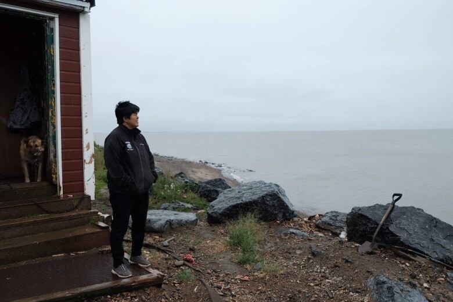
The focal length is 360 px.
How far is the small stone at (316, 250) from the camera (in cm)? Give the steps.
Edge pixels: (309, 245), (323, 254)
True size ~ 28.2 cm
Size in the image = sqrt((323 - 309)**2 + (254 - 245)**2) = 17 px
Distance from the camera = focal length * true size / size in the image = 360 * 28.2 / 17 = 597.2 cm
